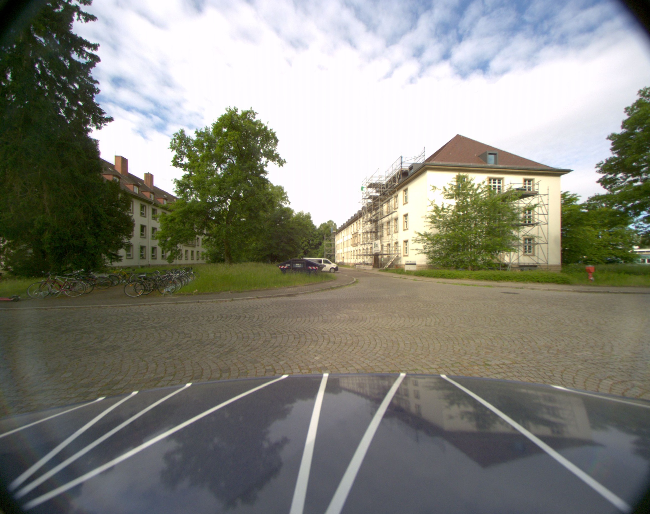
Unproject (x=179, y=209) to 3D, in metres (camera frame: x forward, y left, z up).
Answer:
(30.07, 19.32, 6.57)

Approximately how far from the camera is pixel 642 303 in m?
8.83

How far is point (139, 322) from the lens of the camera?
6246 mm

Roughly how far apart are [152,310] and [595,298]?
60.7 ft

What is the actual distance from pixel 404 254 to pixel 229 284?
24887mm

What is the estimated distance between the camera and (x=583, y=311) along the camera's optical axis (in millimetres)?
7325

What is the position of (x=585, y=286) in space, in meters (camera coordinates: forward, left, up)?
(13.62, -15.48, -1.63)

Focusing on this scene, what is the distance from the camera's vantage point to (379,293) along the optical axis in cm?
1150

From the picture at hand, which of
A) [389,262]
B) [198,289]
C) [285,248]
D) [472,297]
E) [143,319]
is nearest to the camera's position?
[143,319]

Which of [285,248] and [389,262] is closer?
[389,262]

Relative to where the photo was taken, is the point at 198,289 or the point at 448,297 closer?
the point at 448,297

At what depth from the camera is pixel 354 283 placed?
17.2 meters

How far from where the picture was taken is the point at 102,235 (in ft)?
50.8

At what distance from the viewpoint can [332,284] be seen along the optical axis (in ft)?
54.3

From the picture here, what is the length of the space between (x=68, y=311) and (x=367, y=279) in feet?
57.9

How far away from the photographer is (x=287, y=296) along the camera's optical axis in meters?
11.0

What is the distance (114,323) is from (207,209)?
26.8 metres

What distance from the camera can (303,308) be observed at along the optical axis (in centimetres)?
794

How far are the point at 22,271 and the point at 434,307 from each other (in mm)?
25908

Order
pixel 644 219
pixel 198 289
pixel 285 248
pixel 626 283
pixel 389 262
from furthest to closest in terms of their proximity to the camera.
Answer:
1. pixel 285 248
2. pixel 389 262
3. pixel 644 219
4. pixel 626 283
5. pixel 198 289

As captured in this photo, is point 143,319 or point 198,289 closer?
point 143,319

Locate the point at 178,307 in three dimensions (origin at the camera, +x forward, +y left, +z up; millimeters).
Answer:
(8754, 5658, -1846)

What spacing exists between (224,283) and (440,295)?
10.8 metres
